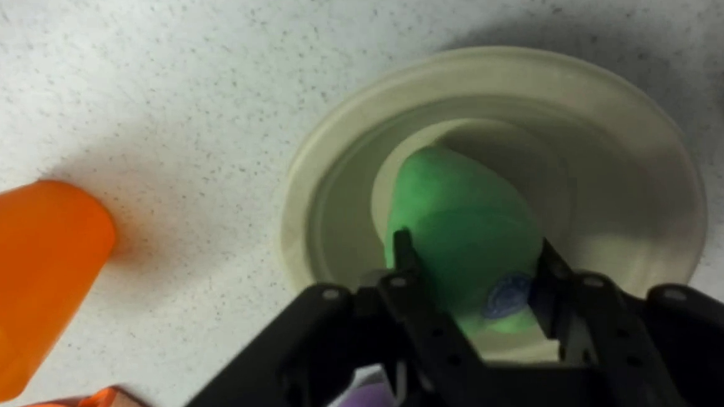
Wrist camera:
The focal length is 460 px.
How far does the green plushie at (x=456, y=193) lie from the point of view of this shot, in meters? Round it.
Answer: The green plushie at (x=456, y=193) sits about 0.15 meters away.
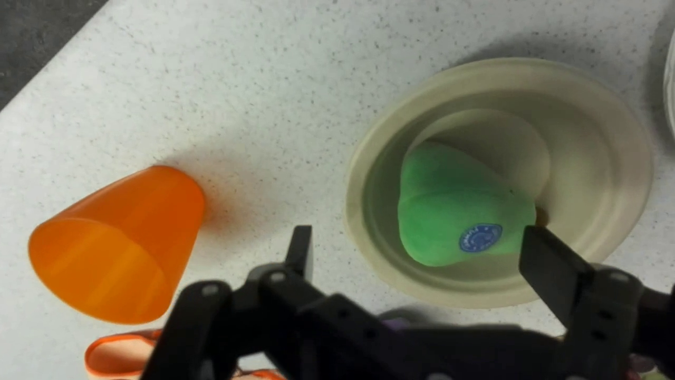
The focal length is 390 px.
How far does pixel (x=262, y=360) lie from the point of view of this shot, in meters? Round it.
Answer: Pixel (x=262, y=360) sits about 0.37 meters away.
